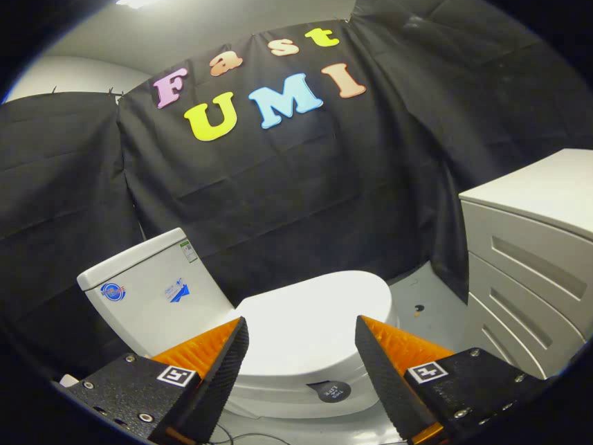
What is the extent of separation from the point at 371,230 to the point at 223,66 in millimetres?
1582

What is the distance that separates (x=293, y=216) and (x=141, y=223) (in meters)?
0.91

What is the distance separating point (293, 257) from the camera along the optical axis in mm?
1142

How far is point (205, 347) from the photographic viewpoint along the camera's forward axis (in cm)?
9.9

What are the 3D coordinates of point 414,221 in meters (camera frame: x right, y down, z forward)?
(0.626, -0.010, 1.097)

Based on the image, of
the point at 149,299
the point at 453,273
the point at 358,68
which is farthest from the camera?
the point at 358,68

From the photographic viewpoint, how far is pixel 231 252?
1159 mm

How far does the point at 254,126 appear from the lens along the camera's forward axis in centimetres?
112.9

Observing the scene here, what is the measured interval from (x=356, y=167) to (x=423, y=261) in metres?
0.71

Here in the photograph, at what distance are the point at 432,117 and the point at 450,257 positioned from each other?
2.610 ft

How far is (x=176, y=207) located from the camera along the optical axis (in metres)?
1.15

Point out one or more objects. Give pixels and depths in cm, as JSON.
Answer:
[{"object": "small dark round sticker", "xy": [333, 392], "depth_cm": 19.6}]

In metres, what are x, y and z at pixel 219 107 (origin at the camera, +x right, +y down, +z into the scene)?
(-0.478, -0.802, 1.161)

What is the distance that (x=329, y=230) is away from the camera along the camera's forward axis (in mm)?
1117

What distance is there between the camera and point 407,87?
0.83 metres

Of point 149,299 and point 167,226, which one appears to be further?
point 167,226

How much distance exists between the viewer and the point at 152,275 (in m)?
0.43

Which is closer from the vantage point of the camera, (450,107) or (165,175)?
(450,107)
